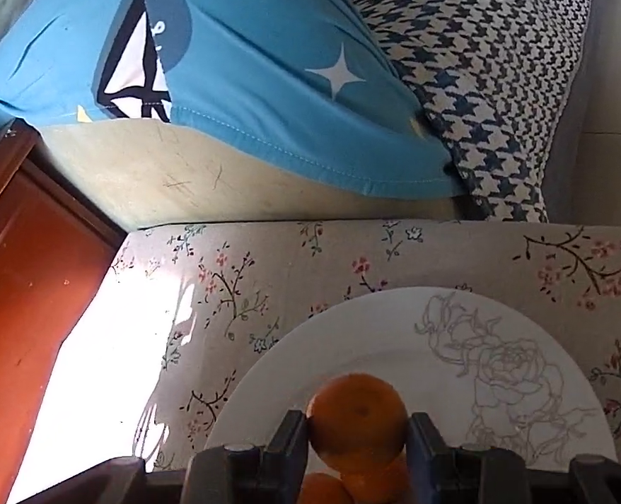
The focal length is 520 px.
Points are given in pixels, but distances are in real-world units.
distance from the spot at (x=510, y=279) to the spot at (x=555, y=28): 403 mm
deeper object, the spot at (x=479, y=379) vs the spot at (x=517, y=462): the spot at (x=479, y=379)
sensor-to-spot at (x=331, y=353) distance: 262 mm
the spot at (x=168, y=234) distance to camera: 430 mm
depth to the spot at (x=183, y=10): 224 mm
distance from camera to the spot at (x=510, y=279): 235 mm
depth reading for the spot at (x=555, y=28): 493 mm
